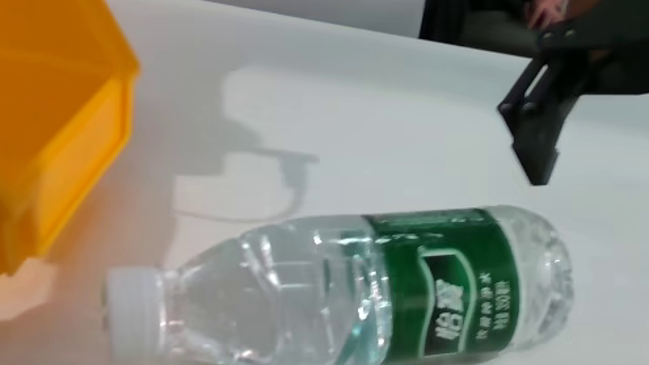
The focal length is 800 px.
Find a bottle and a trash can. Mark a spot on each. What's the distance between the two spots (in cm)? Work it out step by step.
Bottle: pixel (362, 293), depth ≈ 28.1 cm
Trash can: pixel (21, 142), depth ≈ 38.5 cm
Offset across the image ≈ 17.1 cm
Depth offset = 38.5 − 28.1 = 10.4 cm
Distance = √(offset across the image² + depth offset²) = √(17.1² + 10.4²) = 20.0 cm
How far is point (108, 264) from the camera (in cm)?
35.1
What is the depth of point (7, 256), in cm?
28.1
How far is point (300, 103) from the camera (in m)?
0.53
